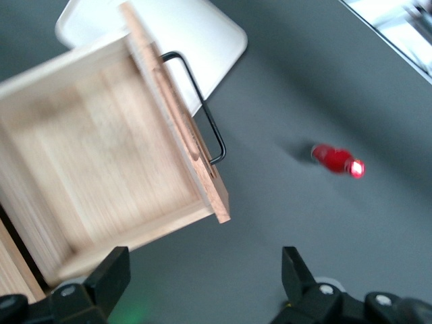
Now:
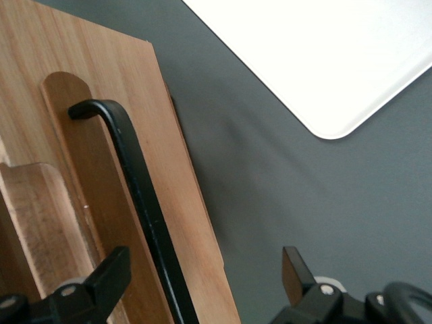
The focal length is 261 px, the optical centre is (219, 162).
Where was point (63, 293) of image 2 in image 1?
on the gripper
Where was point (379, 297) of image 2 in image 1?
on the gripper
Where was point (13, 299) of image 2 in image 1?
on the gripper
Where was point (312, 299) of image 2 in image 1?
on the gripper
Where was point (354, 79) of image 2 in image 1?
[186, 95]
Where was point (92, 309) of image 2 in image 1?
on the gripper
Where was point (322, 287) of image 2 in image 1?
on the gripper
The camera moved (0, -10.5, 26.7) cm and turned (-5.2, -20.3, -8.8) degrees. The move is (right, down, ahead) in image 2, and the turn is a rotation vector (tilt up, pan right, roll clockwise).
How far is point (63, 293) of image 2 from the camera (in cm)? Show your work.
In image 1: it moves with the camera, so can't triangulate
Depth by eye ~ 9.7 cm
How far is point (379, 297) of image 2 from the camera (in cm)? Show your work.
In image 1: it moves with the camera, so can't triangulate
Depth by eye ~ 9.1 cm
